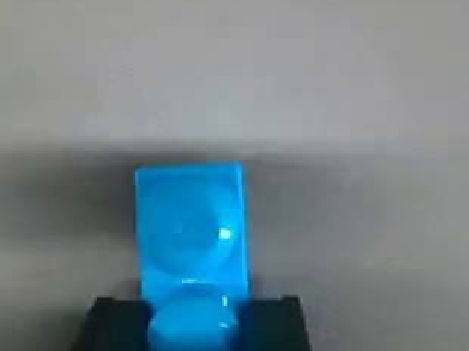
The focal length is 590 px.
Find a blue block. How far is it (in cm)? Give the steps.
Position in the image: (189, 244)
Edges: (147, 334), (236, 330)
Apparent span = sqrt((236 - 147)**2 + (334 - 330)**2) = 89 px
Physical span ~ 2.0 cm
Depth = focal length * physical span / apparent span = 590 * 2.0 / 89 = 13.3 cm
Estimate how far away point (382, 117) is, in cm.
21.2
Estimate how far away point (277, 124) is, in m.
0.210
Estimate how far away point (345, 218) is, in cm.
21.0
